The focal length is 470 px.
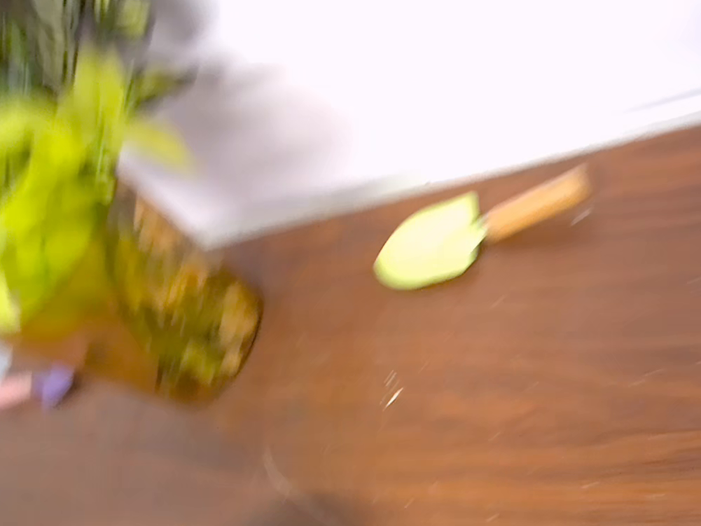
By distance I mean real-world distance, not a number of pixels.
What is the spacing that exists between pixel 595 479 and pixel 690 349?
3.83 inches

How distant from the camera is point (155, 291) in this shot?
1.407ft

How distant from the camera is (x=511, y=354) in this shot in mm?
330

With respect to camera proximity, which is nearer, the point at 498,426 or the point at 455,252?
the point at 498,426

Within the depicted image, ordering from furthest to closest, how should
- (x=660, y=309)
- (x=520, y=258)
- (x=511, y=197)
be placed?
(x=511, y=197) → (x=520, y=258) → (x=660, y=309)

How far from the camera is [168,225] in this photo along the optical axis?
1.511 feet

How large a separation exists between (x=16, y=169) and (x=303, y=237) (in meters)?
0.263

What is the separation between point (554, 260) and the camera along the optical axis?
35.5 centimetres

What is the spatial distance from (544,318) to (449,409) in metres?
0.094

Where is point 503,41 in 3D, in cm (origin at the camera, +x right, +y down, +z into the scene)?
(12.0, -15.6, 37.1)

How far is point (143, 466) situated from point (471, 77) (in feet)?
1.517

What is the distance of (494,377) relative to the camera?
0.327 m

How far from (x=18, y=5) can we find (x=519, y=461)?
0.435m

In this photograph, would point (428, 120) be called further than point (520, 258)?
Yes

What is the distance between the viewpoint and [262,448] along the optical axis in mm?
412

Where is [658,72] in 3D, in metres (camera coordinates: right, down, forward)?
(0.235, -0.135, 0.350)

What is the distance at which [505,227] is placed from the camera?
1.204 ft

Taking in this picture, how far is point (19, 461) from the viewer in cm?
61.5

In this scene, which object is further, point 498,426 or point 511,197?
point 511,197

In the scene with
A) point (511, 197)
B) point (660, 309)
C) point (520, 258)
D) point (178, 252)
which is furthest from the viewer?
point (178, 252)

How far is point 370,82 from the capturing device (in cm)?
42.9

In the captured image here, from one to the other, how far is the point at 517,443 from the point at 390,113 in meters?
0.291

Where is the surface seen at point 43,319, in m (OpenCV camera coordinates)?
(-0.215, 0.040, 0.367)
